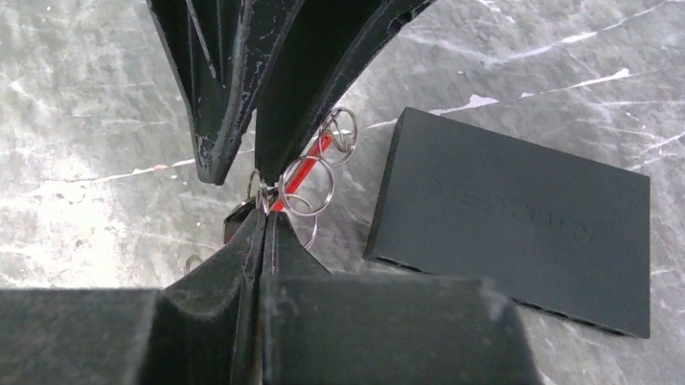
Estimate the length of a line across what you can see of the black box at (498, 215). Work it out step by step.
True span ≈ 16.1 cm
Edges: (382, 182), (649, 259)
Span in the image = √((649 − 382)² + (259 − 182)²) = 278 px
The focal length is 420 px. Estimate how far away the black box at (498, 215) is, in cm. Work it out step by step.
Depth = focal length × true span / span in the image = 420 × 16.1 / 278 = 24.3 cm
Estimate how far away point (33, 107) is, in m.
0.288
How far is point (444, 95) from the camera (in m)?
0.303
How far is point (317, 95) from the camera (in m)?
0.145
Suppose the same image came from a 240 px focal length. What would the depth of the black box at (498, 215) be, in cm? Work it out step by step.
Depth = focal length × true span / span in the image = 240 × 16.1 / 278 = 13.9 cm
